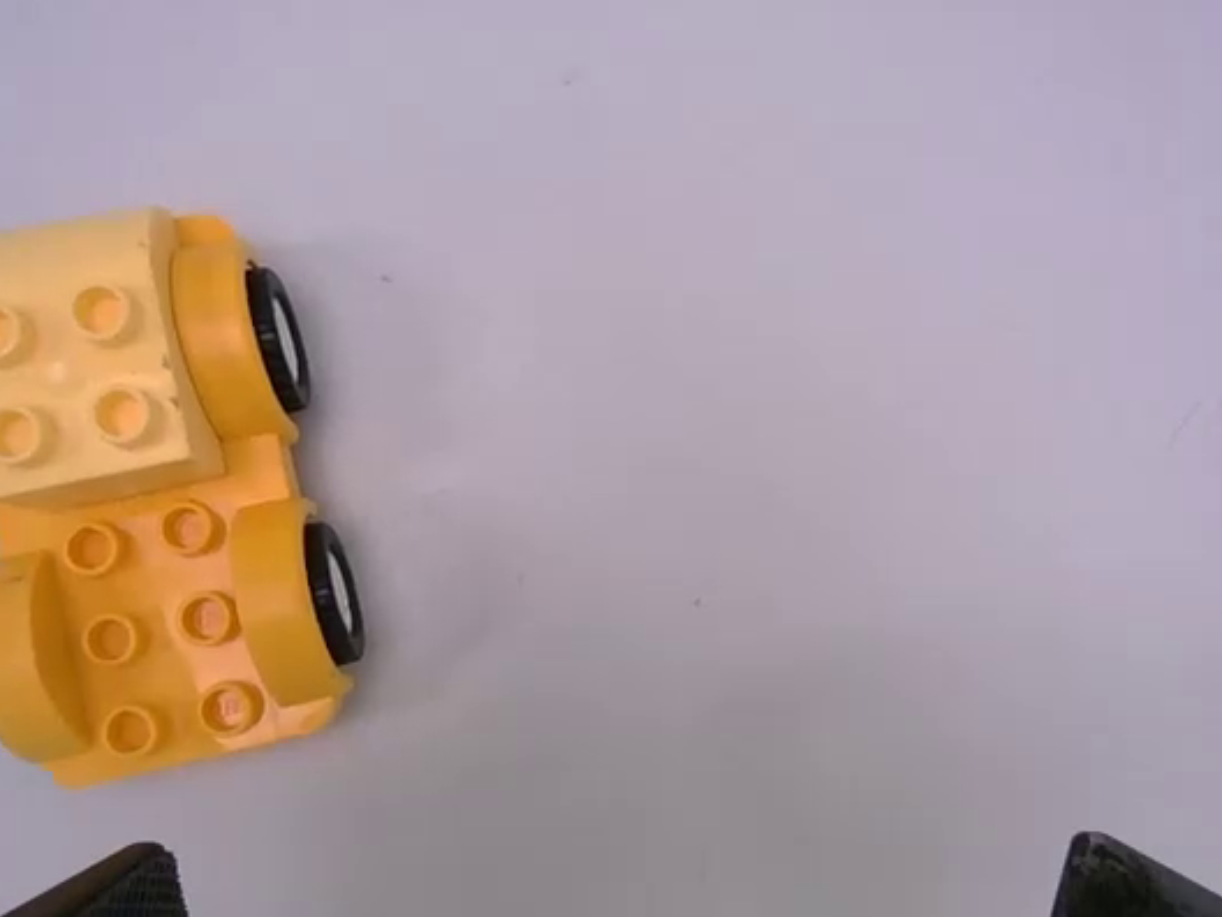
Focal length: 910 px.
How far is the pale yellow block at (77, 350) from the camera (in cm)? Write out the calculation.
Physical size ≈ 4.5 cm
Edge pixels: (53, 225), (106, 500)
Size in pixels = sqrt((106 - 53)^2 + (500 - 225)^2) = 280 px
Distance = focal length * physical size / size in pixels = 910 * 4.5 / 280 = 14.6 cm
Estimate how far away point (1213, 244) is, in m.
0.204
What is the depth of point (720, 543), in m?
0.188
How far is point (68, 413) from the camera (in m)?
0.139
